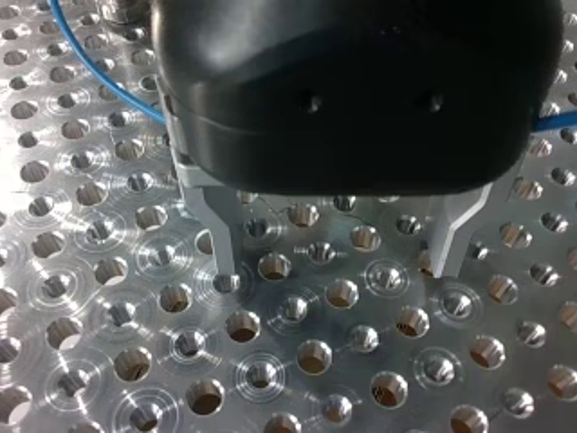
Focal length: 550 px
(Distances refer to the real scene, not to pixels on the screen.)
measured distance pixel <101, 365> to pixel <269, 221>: 61 mm
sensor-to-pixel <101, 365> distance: 136 mm
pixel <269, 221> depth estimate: 164 mm
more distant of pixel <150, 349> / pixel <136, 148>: pixel <136, 148>
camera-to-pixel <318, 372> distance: 138 mm
